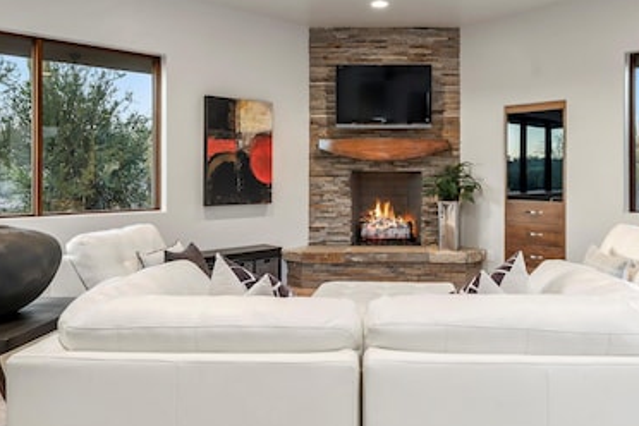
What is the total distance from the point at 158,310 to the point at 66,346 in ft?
0.87

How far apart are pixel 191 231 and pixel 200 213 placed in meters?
0.18

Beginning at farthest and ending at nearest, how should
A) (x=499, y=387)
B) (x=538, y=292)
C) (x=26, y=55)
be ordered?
1. (x=26, y=55)
2. (x=538, y=292)
3. (x=499, y=387)

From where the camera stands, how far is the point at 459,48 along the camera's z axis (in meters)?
5.63

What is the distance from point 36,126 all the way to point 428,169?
11.8 feet

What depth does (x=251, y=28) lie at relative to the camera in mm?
5481

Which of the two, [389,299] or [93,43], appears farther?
[93,43]

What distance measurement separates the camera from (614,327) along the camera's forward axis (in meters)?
1.42

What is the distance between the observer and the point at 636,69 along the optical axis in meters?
4.49

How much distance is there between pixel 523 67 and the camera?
516 cm

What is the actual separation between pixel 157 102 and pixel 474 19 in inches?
126

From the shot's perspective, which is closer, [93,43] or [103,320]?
[103,320]

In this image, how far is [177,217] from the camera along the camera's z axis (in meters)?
5.15

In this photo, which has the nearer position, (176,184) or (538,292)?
(538,292)

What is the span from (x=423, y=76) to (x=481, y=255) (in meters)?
1.96

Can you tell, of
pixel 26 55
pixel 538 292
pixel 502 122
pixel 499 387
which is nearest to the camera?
pixel 499 387

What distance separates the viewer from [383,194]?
20.0 feet

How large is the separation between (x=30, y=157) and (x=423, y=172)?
3.59 m

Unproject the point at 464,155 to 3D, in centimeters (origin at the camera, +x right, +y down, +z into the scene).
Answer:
(156, -62, 571)

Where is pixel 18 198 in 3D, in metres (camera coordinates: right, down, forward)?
(-2.28, -0.12, 4.48)

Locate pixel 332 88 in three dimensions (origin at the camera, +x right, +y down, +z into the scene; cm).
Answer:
(15, -133, 584)

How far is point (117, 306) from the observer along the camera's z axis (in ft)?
5.40

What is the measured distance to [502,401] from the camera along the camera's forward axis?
1.40 metres
